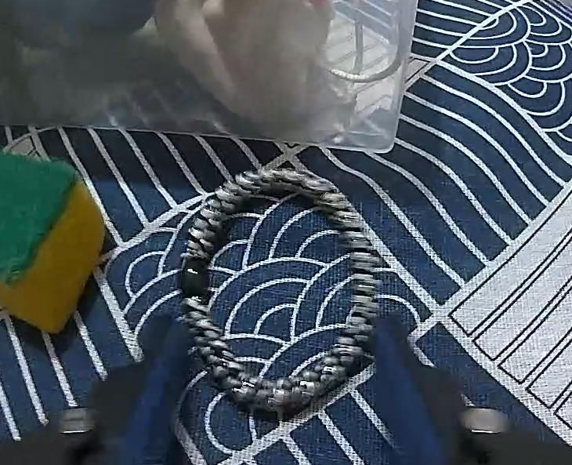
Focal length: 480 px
### Answer this for the image: the point at <428, 135> closer to the camera than the point at <395, 361>?
No

### Answer this for the image: the point at <327, 420> closer to the camera than the point at <427, 164>?
Yes

### Answer this for the image: the point at <150, 393> closer to the camera than the point at <283, 195>?
Yes

### What's the depth of the point at <325, 227> in this frame (meters)? Tell me briefly.
Looks like 0.145 meters.

### The point at <327, 420> is how far from the point at <325, 227> (meters)? Answer in a sentence.
I'd say 0.057 meters.

### For the log: distance between the point at <150, 393> and the point at <428, 135> (meters)? Answer in a sentence.
I'd say 0.119 meters.

